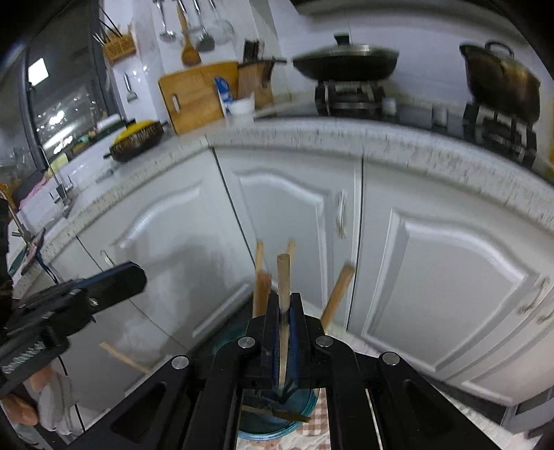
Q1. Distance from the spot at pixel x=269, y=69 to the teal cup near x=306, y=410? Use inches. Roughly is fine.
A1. 39

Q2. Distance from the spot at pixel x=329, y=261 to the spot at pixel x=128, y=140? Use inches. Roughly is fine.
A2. 32

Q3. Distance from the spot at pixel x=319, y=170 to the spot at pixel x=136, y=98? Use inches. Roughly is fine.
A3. 39

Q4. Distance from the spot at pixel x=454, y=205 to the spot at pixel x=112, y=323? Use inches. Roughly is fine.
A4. 34

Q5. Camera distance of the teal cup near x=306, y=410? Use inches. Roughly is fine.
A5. 6

